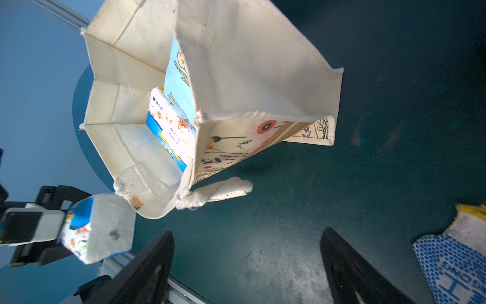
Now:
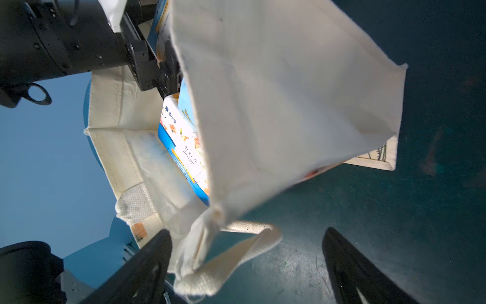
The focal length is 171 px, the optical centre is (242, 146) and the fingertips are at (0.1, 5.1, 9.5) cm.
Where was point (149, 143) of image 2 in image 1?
[137, 133]
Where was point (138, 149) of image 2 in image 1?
[127, 139]
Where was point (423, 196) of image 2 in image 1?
[352, 162]
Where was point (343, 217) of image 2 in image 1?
[297, 185]
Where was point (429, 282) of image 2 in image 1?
[354, 225]
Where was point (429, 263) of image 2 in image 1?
[355, 211]
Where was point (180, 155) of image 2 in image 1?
[167, 137]
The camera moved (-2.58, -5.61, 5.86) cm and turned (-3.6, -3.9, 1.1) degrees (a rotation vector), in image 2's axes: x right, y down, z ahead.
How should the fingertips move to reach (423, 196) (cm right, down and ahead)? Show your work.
Same point in image 1: (352, 162)
Lens distortion: small
Corrected for the turn = (352, 162) rotated by (3.6, 3.9, -1.1) degrees = (369, 149)
Parallax in x = 369 - 423 = -54 px
Pixels from centre = 369 - 242 = 127 px
Depth = (focal length × move right - pixels from centre × move ahead) / parallax = (171 × (-2.58) - 127 × 5.86) / (-54) = (-441.18 - 744.22) / (-54) = -1185.4 / (-54) = 22.0 cm
Right of the camera ≈ 23.5 cm
Down from the camera ≈ 6.1 cm
Offset = (right, down, depth) - fingertips = (23.5, 6.1, 22.0) - (0.1, 5.1, 9.5) = (23.4, 1.0, 12.5) cm
Would the fingertips close on that exact spot? no
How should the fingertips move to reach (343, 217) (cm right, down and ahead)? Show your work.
Same point in image 1: (297, 185)
Lens distortion: small
Corrected for the turn = (297, 185) rotated by (3.6, 3.9, -1.1) degrees = (310, 173)
Parallax in y = 173 - 217 = -44 px
Pixels from centre = 173 - 146 = 27 px
Depth = (focal length × move down - pixels from centre × move ahead) / parallax = (171 × (-5.61) - 27 × 5.86) / (-44) = (-959.31 - 158.22) / (-44) = -1117.53 / (-44) = 25.4 cm
Right of the camera ≈ 15.0 cm
Down from the camera ≈ 10.0 cm
Offset = (right, down, depth) - fingertips = (15.0, 10.0, 25.4) - (0.1, 5.1, 9.5) = (14.9, 4.9, 15.9) cm
Would the fingertips close on that exact spot? no
